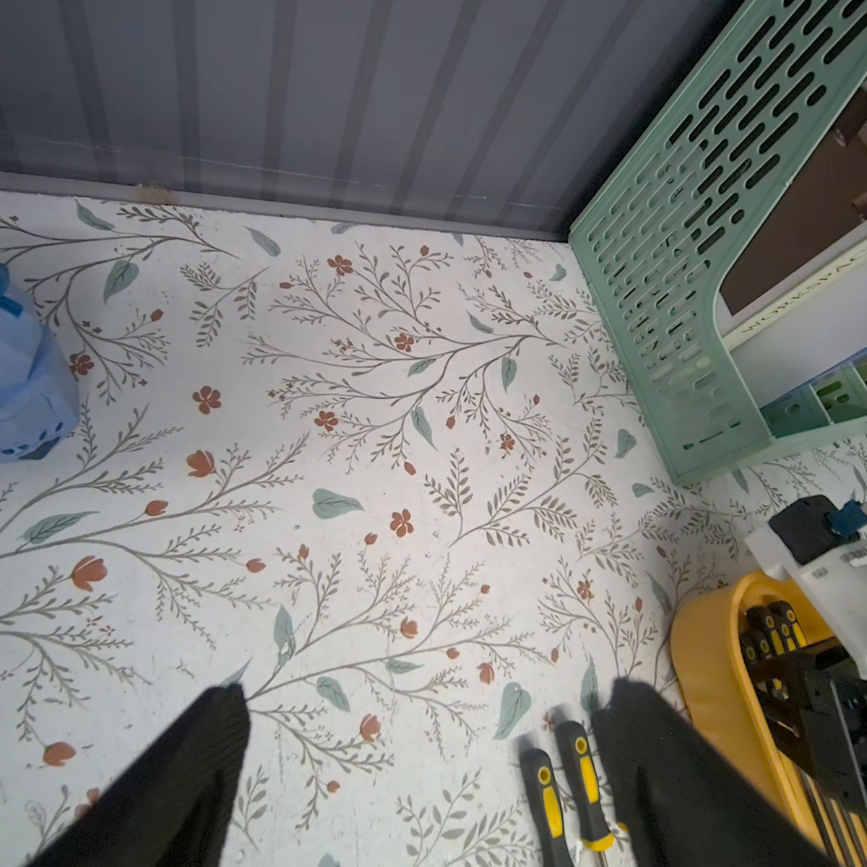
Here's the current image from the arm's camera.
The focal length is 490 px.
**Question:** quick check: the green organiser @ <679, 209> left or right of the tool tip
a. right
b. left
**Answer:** a

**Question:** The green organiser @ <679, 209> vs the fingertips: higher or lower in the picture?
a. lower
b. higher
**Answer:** b

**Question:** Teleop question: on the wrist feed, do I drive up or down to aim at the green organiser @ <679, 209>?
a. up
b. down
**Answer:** a

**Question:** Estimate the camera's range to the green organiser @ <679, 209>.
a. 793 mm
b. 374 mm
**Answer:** b

